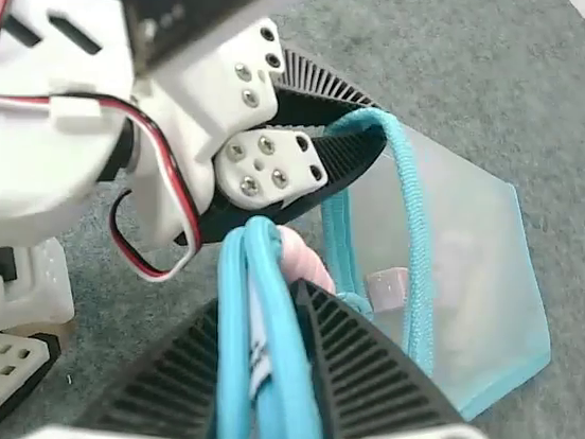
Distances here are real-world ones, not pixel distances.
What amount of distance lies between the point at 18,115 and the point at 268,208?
7.7cm

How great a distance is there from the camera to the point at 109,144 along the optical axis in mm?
126

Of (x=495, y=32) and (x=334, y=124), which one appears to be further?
(x=495, y=32)

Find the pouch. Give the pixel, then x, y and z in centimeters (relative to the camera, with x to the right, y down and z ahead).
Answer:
(476, 266), at (13.0, 3.3, 33.3)

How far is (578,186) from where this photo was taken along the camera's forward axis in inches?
15.13

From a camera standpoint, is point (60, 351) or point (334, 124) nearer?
point (334, 124)

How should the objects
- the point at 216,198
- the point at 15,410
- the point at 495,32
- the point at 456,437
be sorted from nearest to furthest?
the point at 456,437
the point at 216,198
the point at 15,410
the point at 495,32

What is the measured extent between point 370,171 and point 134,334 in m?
0.188

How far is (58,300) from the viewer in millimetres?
206

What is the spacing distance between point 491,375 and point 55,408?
10.00 inches

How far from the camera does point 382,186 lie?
34.0cm

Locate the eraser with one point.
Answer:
(390, 288)

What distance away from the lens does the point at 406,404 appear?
0.281 feet

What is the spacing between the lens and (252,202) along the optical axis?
0.156 m

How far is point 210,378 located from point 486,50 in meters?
0.415

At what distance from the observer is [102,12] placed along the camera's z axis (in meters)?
0.135

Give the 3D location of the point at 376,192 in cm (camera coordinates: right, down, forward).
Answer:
(6.0, -1.9, 33.7)

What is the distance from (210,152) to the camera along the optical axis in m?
0.143

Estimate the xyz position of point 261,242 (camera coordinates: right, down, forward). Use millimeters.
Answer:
(-8, 6, 118)
